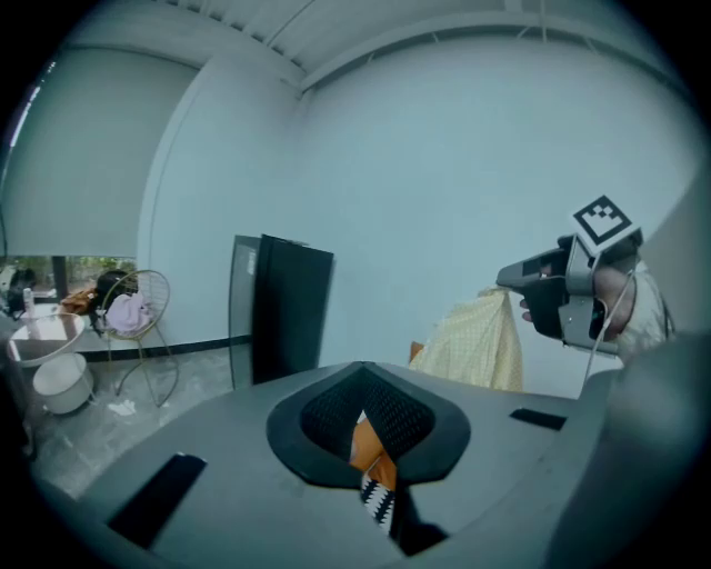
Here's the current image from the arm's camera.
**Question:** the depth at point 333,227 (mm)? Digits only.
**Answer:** 903

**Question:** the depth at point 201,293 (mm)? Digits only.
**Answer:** 1045

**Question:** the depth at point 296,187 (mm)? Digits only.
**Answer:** 1156

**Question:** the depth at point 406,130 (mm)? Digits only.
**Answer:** 643

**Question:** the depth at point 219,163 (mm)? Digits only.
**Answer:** 903

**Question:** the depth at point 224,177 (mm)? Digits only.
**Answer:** 971

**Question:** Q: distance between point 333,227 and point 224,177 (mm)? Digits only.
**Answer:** 1042

